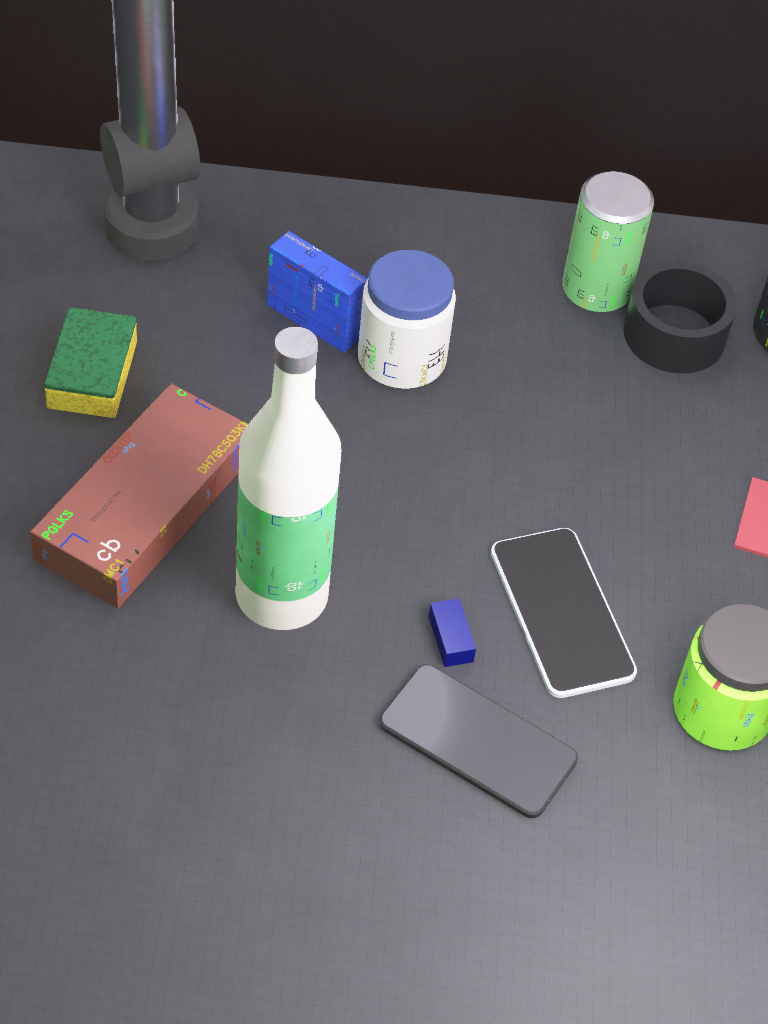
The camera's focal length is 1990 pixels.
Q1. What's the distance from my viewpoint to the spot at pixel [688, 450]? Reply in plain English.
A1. The estimated depth of the spot at pixel [688, 450] from the camera is 1.76 m.

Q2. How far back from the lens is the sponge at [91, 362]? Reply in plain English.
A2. The scene depth at the sponge at [91, 362] is 1.73 m.

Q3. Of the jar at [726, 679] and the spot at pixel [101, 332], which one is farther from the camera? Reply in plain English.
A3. In terms of distance to the camera, between the spot at pixel [101, 332] and the jar at [726, 679] the larger belongs to the spot at pixel [101, 332].

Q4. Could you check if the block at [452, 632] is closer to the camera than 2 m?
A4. yes

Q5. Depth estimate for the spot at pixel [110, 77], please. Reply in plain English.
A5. The photo places the spot at pixel [110, 77] at a depth of 2.15 m.

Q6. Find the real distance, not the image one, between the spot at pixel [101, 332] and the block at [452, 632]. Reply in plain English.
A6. The distance separating the spot at pixel [101, 332] and the block at [452, 632] is roughly 0.42 m.

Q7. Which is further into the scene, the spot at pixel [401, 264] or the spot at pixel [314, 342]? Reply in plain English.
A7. Checking the spot at pixel [401, 264] against the spot at pixel [314, 342], the farther from the camera turns out to be the spot at pixel [401, 264].

